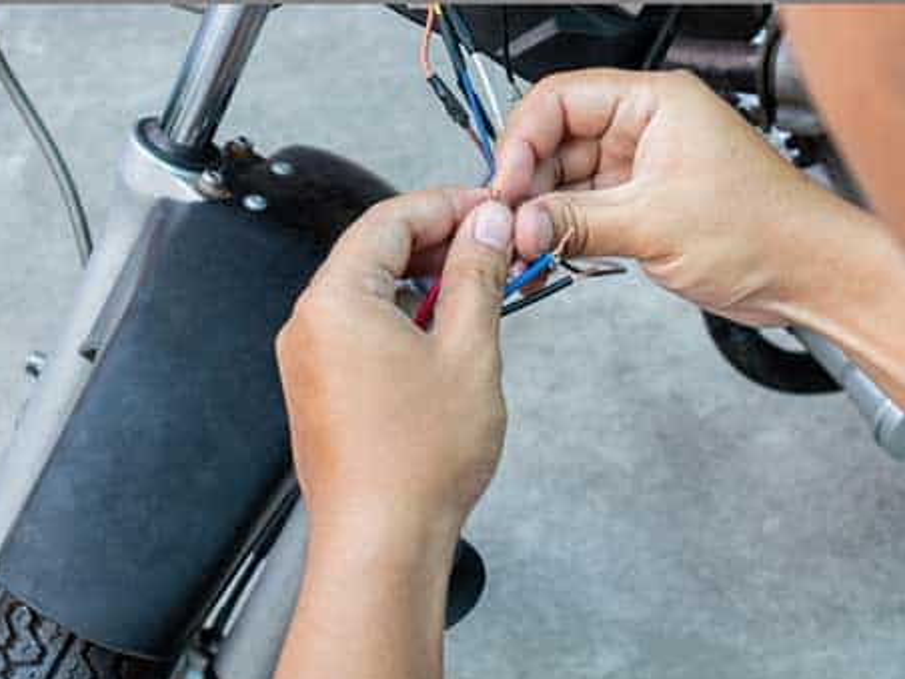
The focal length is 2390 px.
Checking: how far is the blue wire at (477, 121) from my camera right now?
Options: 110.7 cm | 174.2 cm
110.7 cm
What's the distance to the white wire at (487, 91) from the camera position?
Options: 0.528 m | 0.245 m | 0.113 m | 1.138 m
1.138 m
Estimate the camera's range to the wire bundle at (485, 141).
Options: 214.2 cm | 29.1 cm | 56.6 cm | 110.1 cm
110.1 cm
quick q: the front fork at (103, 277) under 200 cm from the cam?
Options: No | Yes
Yes
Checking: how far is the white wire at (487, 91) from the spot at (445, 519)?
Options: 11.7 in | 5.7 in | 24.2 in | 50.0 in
11.7 in
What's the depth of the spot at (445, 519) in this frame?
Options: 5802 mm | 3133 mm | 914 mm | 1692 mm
914 mm
